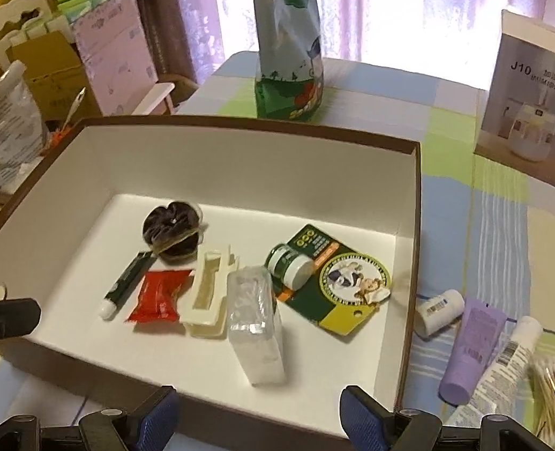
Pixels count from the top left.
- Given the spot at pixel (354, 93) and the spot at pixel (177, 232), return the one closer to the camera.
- the spot at pixel (177, 232)
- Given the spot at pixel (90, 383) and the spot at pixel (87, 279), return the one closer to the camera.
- the spot at pixel (90, 383)
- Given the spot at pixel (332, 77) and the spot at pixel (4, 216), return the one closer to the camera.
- the spot at pixel (4, 216)
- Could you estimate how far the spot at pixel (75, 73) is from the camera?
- 39.0 inches
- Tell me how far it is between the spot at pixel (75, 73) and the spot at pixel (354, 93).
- 32.5 inches
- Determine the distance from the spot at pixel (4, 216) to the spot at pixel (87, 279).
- 4.6 inches
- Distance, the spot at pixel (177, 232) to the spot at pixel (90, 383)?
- 6.7 inches
